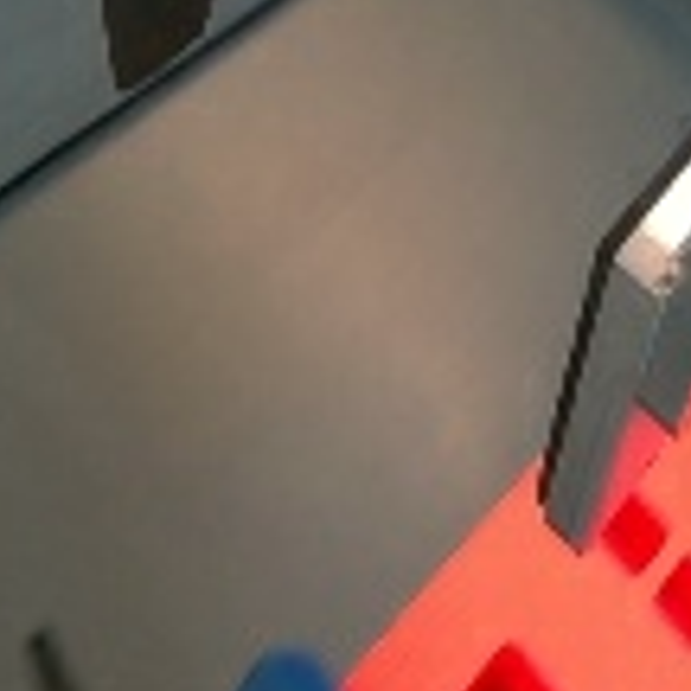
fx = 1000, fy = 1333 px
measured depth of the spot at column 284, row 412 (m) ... 0.40
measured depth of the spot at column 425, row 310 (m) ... 0.43
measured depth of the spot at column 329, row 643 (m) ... 0.36
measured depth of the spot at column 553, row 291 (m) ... 0.44
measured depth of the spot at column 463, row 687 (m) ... 0.30
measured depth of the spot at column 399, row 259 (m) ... 0.44
